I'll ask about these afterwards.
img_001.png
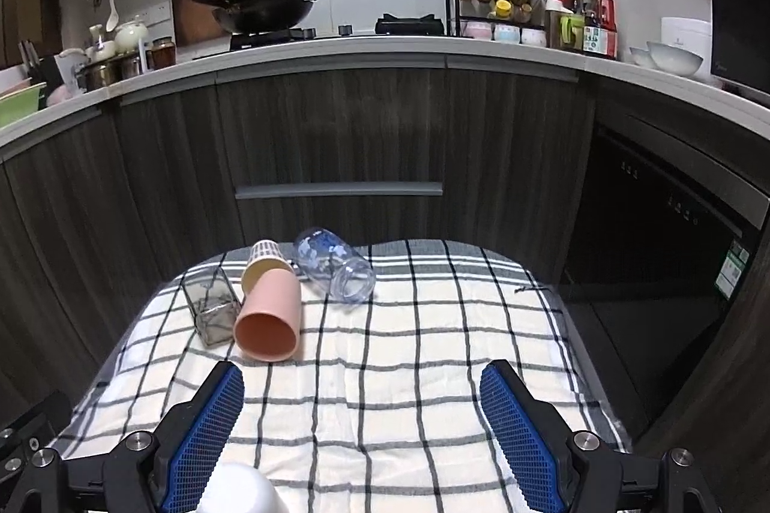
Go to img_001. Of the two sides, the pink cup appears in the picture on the left.
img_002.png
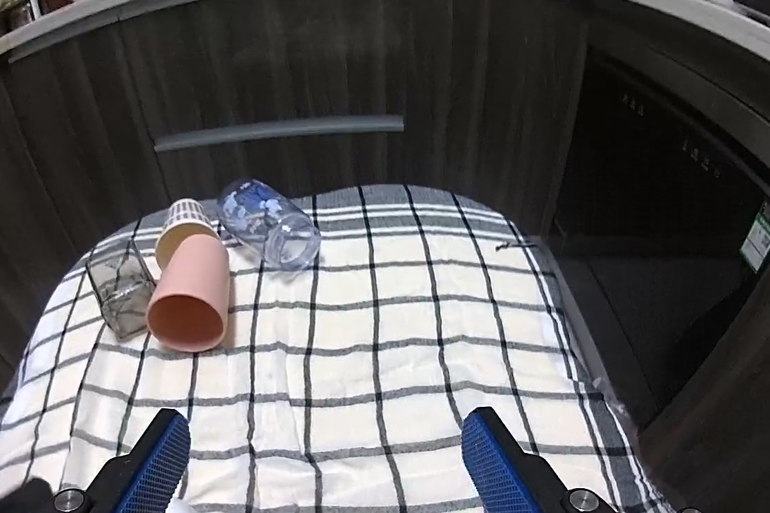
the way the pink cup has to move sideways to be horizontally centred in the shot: right.
